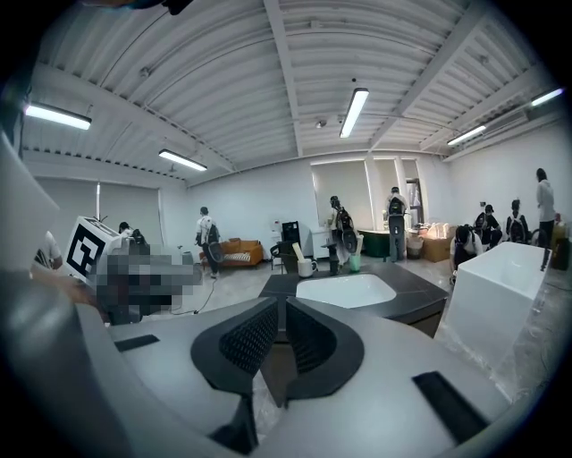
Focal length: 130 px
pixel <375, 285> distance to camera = 0.58 meters
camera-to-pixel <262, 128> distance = 2.16 meters
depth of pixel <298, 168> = 3.40 meters
